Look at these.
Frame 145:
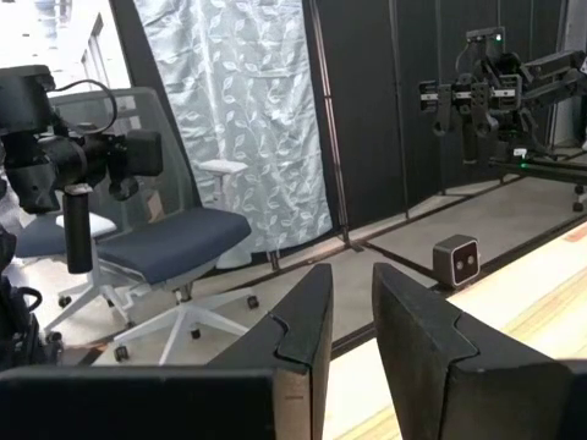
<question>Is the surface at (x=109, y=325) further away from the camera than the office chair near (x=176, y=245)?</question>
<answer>yes</answer>
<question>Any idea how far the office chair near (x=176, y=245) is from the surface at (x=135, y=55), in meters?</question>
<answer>around 1.16 metres</answer>
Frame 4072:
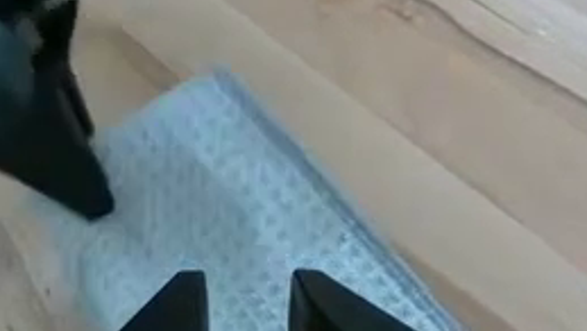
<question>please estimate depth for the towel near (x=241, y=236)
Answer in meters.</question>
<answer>around 0.30 metres</answer>
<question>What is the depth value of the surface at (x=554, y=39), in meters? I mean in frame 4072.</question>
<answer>around 0.32 metres</answer>
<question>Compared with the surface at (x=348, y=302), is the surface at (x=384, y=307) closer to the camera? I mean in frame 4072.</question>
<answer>no</answer>
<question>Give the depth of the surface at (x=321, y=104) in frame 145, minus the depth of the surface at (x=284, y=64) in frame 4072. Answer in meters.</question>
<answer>2.01 metres</answer>
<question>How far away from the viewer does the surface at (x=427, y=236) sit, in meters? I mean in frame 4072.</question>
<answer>around 0.29 metres</answer>
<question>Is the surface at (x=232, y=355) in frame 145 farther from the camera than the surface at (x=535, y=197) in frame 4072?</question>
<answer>no</answer>
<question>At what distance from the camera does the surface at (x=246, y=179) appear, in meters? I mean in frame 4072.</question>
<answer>around 0.31 metres</answer>
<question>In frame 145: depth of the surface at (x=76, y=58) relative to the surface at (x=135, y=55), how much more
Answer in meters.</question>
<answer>around 0.61 metres</answer>
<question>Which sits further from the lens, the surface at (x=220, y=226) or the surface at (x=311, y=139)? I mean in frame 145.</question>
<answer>the surface at (x=311, y=139)</answer>
